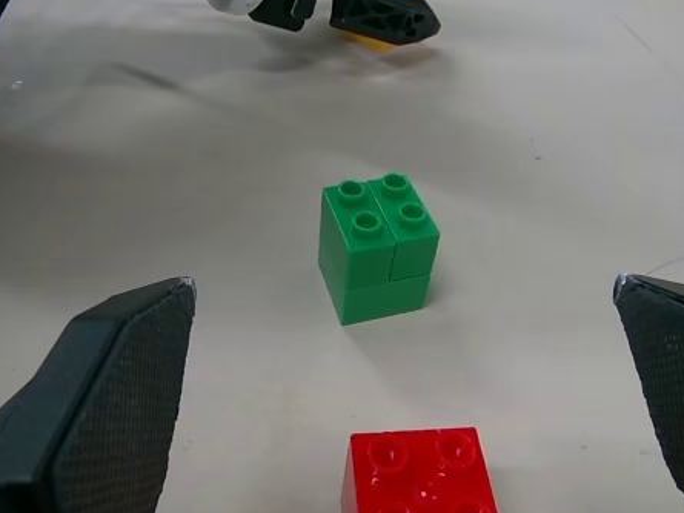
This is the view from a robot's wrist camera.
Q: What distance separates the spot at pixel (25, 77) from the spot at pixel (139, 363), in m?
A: Just about 0.274 m.
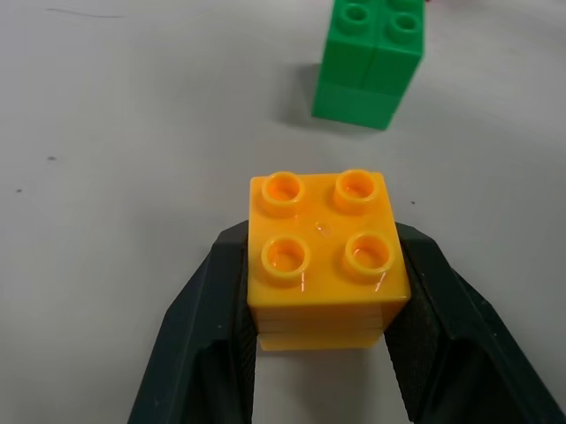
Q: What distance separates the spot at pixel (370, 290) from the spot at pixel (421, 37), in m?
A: Just about 0.088 m.
